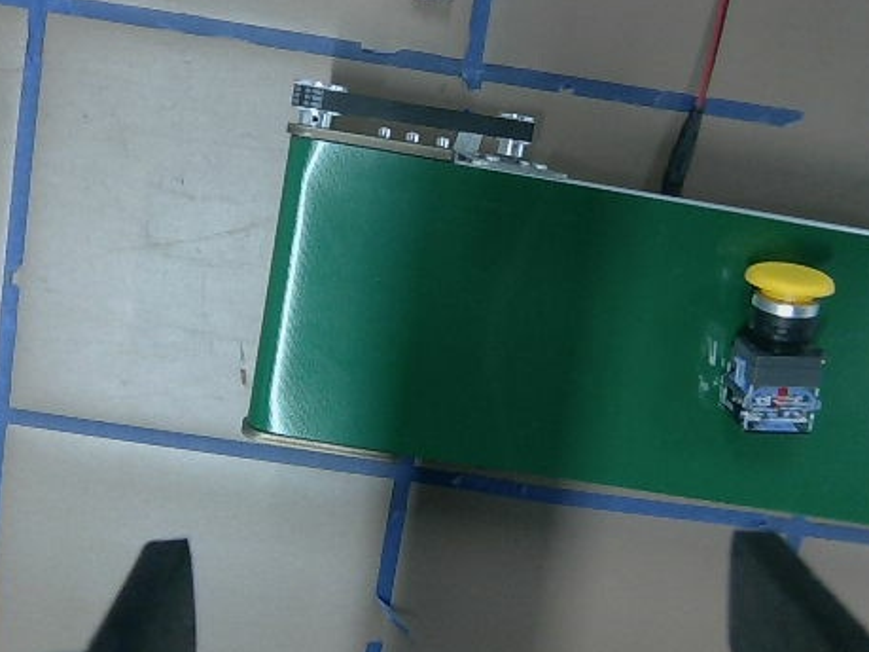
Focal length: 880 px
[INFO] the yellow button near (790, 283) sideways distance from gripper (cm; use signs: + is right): 17.8
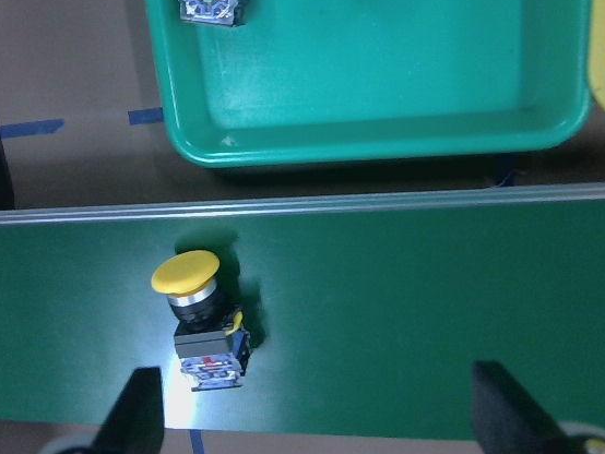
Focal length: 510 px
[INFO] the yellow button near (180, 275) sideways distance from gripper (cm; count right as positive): -6.1
